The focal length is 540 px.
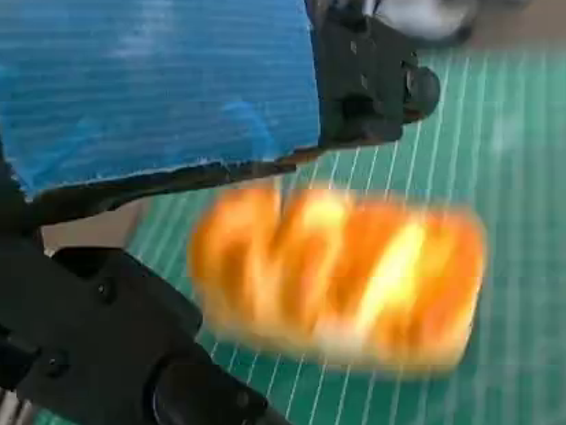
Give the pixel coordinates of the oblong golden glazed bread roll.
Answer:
(340, 273)

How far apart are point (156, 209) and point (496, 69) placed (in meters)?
0.198

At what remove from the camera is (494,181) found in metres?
0.240

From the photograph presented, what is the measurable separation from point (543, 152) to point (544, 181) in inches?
0.70

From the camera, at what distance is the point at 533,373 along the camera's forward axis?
18.1 cm

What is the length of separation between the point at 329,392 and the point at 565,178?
0.139m

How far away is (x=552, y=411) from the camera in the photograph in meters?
0.171

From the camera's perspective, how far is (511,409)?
6.91 inches

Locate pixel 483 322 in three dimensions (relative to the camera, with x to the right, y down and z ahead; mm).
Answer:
(76, 42, 199)

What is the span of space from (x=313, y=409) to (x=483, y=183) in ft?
0.415

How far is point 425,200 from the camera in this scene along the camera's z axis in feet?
0.799

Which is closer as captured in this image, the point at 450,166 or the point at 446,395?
the point at 446,395

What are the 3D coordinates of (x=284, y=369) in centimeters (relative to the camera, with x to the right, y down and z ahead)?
(0.1, 6.2, 21.0)

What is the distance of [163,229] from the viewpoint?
280 mm

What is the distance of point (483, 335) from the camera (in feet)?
0.641

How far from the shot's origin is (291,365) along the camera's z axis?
0.209 meters
